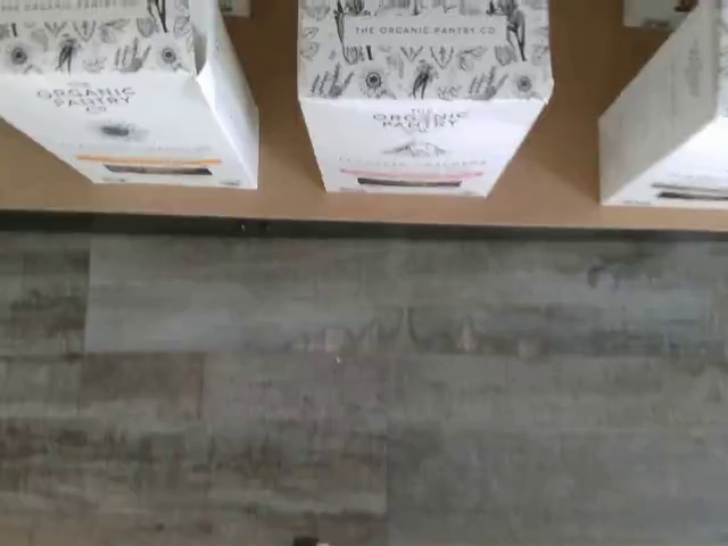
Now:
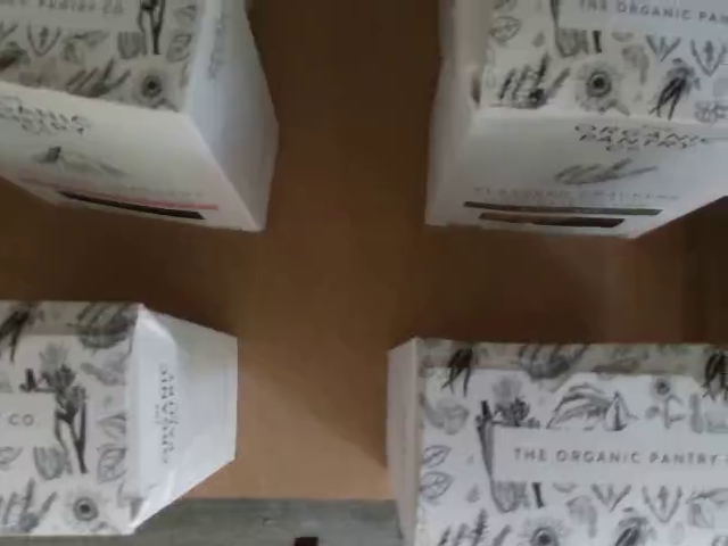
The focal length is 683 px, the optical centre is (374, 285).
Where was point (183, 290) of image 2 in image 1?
hidden
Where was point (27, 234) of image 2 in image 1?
hidden
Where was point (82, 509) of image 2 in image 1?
[521, 84]
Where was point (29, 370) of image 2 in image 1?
[490, 4]
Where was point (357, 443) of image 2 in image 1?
[576, 186]
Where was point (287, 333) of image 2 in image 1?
hidden
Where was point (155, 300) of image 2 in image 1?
hidden
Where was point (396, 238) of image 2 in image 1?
[602, 37]
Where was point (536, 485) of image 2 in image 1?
out of view
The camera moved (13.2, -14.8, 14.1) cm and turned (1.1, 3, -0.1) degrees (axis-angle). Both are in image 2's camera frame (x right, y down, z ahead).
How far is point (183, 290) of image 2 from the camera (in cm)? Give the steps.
In image 1: hidden, so can't triangulate
Estimated depth ≈ 37.8 cm
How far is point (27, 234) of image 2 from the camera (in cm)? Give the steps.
In image 1: hidden, so can't triangulate
Estimated depth ≈ 37.8 cm
